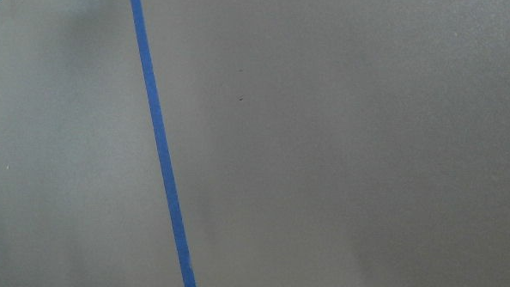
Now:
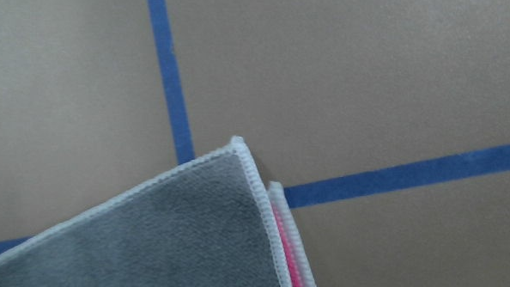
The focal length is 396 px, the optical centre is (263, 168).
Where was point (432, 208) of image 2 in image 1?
out of view
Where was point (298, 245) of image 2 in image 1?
out of view
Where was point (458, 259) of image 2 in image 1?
out of view
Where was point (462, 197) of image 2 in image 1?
out of view
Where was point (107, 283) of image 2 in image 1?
out of view
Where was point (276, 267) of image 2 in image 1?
out of view
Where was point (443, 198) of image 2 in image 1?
out of view
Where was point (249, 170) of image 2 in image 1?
out of view
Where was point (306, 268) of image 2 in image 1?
out of view
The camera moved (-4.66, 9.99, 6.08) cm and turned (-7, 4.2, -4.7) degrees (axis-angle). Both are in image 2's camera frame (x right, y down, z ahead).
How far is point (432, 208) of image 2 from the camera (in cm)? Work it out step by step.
In image 1: out of view, so can't triangulate
Depth ~ 18.5 cm
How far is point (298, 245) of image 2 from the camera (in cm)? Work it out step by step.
In image 1: out of view, so can't triangulate
Depth ~ 19.7 cm
